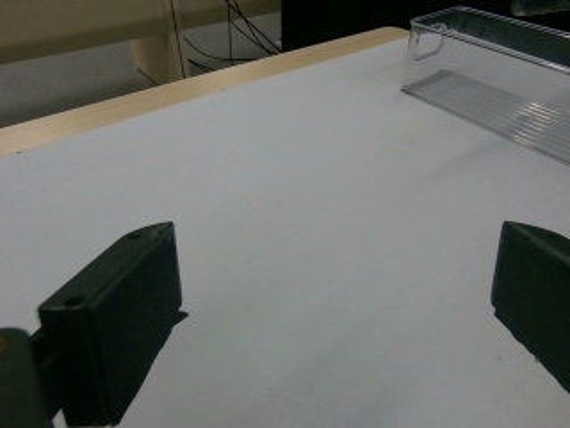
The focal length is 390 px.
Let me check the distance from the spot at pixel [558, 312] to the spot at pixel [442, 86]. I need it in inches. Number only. 15.7
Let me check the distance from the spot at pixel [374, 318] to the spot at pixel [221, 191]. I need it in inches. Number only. 5.9
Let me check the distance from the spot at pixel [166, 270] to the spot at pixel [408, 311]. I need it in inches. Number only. 6.7
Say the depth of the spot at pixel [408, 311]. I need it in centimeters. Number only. 21.9
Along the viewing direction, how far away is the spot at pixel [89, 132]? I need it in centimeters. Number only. 35.9
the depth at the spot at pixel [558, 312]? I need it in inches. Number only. 3.0
